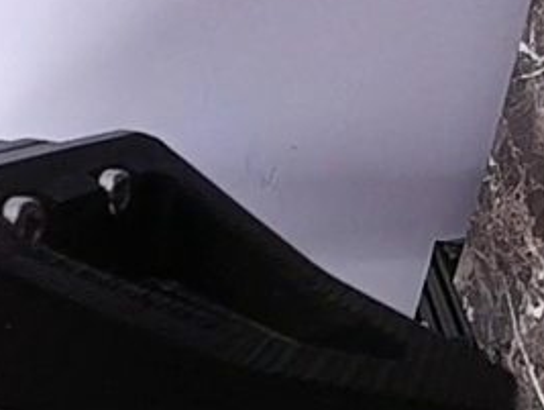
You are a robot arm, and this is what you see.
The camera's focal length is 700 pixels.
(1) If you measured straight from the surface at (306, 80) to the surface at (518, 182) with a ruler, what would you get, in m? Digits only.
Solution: 0.168
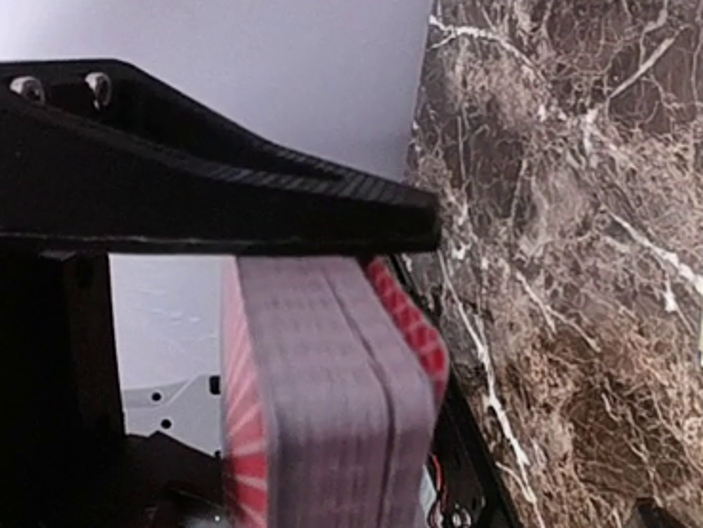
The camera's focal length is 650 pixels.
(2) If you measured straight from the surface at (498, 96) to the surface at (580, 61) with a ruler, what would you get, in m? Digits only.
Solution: 0.086
